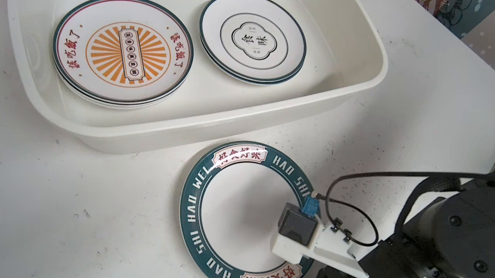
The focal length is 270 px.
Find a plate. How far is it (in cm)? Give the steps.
Pixel: (122, 44)
Edges: (53, 49), (192, 54)
Apparent span = √((192 - 53)² + (54 - 49)²) = 139 px
Real span ≈ 17.9 cm
Depth = focal length · real span / apparent span = 270 · 17.9 / 139 = 34.8 cm
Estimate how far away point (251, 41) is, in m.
0.450
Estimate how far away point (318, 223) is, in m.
0.252
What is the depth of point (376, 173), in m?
0.404
